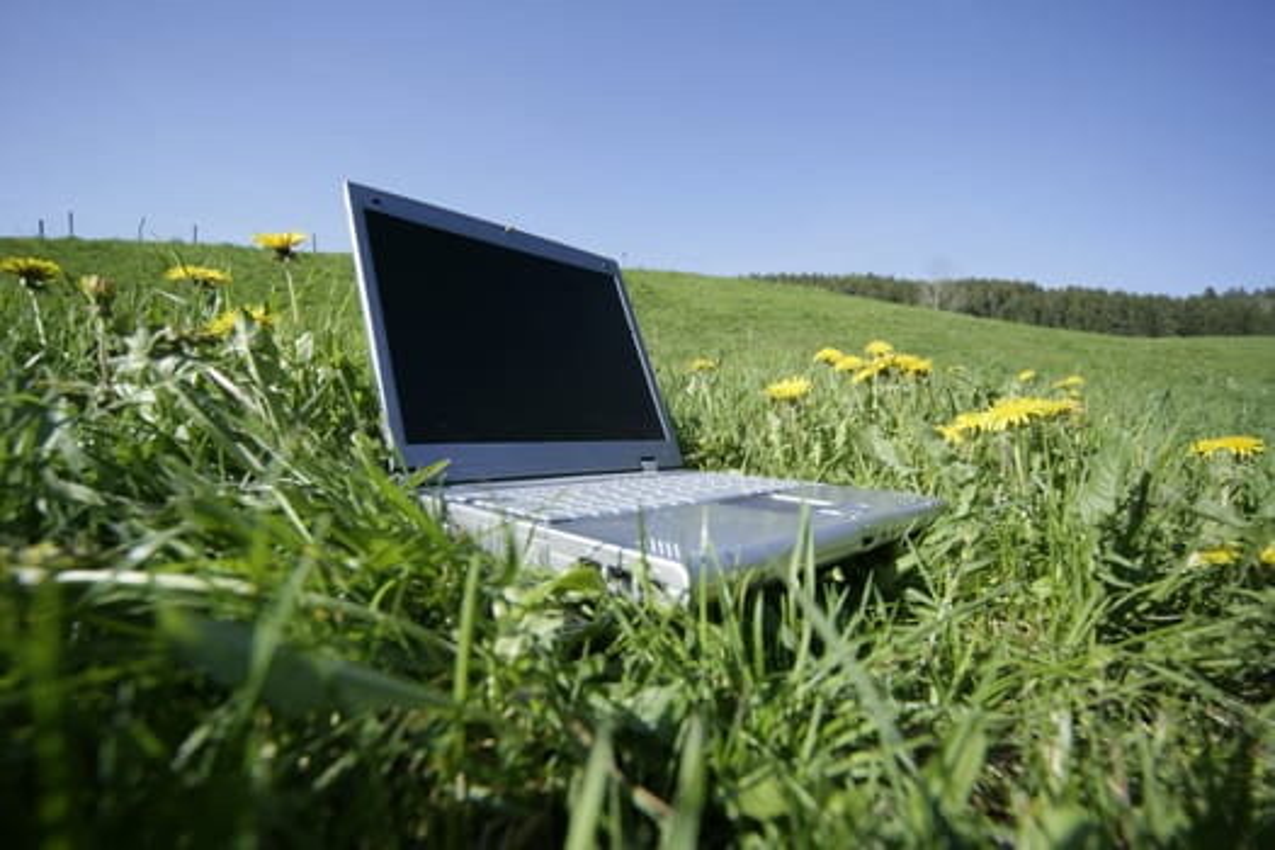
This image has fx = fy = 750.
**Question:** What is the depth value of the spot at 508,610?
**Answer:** ~33.4cm

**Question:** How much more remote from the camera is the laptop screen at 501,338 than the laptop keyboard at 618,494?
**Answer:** ~9.7cm

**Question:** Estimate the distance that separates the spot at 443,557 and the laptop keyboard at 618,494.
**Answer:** ~21.1cm

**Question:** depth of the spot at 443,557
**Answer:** ~35.7cm

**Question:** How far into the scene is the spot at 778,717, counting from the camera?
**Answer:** ~32.6cm

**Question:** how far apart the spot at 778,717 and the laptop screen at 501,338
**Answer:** ~42.1cm

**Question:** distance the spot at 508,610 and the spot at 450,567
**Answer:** ~4.6cm

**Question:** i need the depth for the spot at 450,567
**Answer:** ~36.2cm

